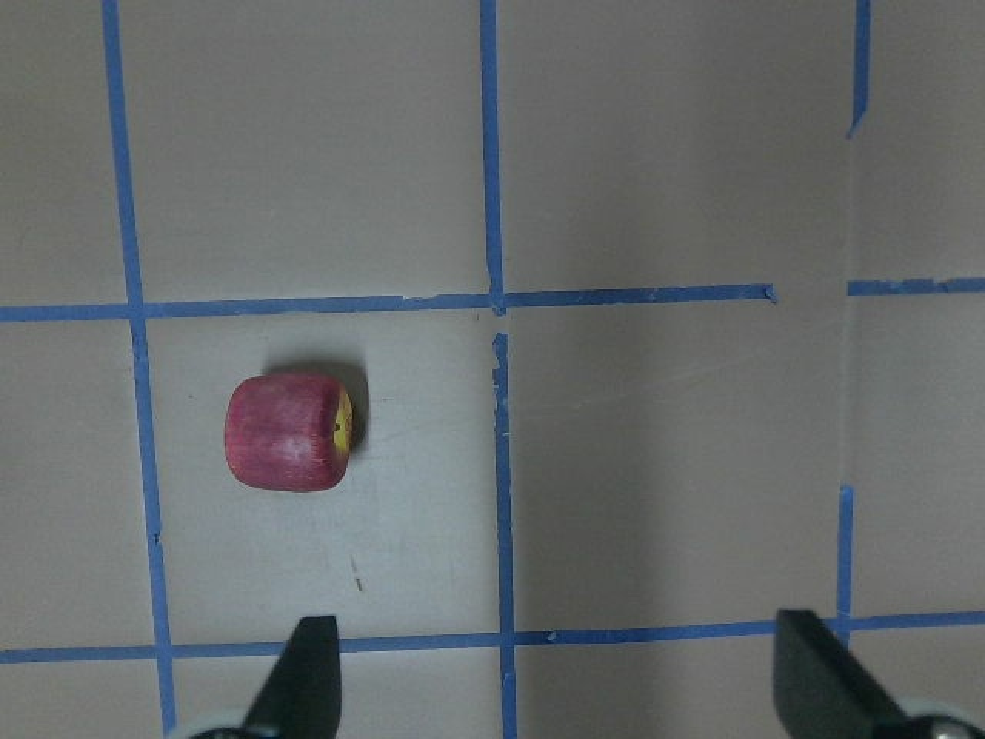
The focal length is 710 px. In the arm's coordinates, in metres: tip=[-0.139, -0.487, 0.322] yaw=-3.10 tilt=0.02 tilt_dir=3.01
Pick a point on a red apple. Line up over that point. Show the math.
Red apple: at (290, 433)
Going straight down, the gripper lands at: (504, 404)
Gap right in the picture ≈ -0.130 m
Gap up in the picture ≈ -0.008 m
Picture right, in the arm's axes = (cos(yaw), sin(yaw)) = (cos(-3.10), sin(-3.10)) = (-0.999, -0.042)
Picture up, in the arm's axes = (-sin(yaw), cos(yaw)) = (0.042, -0.999)
Move = gap right × picture right + gap up × picture up = -0.130 × (-0.999, -0.042) + (-0.008) × (0.042, -0.999) = (0.130, 0.013) m
Target = tip + move = (-0.139, -0.487) + (0.130, 0.013) = (-0.009, -0.474) m
Distance to move = √(0.130² + 0.013²) = 0.131 m
Lined up before moving (within 0.02 m)? 0.131 ≥ 0.02, so no
